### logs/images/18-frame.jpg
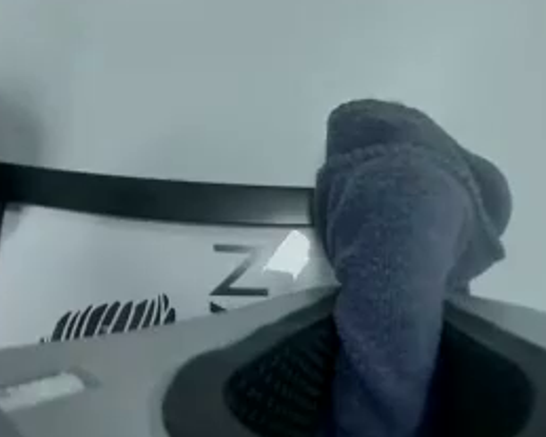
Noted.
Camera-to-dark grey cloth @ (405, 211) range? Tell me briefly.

Looks like 8.3 cm.

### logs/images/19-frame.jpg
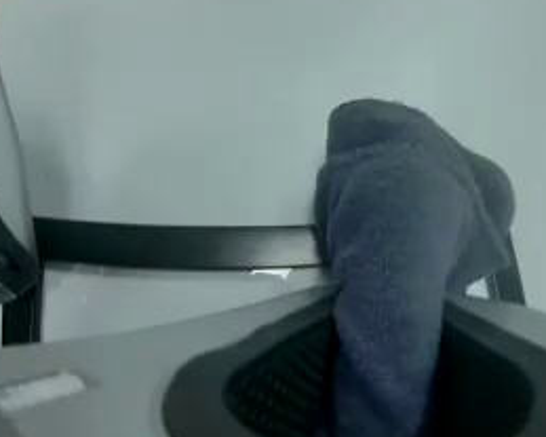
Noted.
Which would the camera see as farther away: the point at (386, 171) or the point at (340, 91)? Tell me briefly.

Farther: the point at (340, 91)

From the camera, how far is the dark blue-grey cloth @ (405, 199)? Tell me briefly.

8.3 cm from the camera.

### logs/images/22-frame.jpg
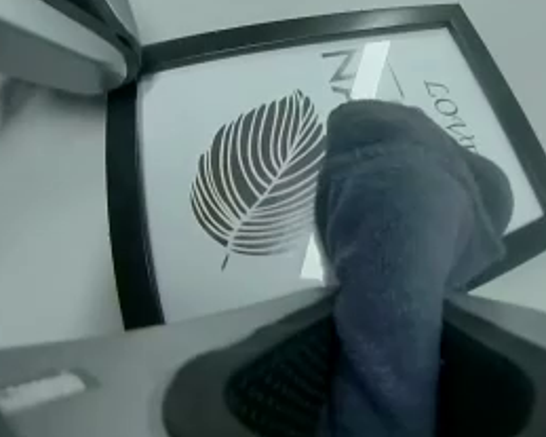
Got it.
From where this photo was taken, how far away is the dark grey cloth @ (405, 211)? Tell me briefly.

Estimated at 8.4 cm.

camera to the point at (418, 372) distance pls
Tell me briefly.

7.6 cm, roughly.

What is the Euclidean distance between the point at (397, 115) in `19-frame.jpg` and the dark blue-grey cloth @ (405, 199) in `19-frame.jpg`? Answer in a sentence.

The distance is about 3.6 cm.

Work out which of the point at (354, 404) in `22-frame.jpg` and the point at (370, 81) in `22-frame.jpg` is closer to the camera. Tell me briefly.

Closer: the point at (354, 404) in `22-frame.jpg`

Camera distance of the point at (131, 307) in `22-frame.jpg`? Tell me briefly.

Approximately 14.0 cm.

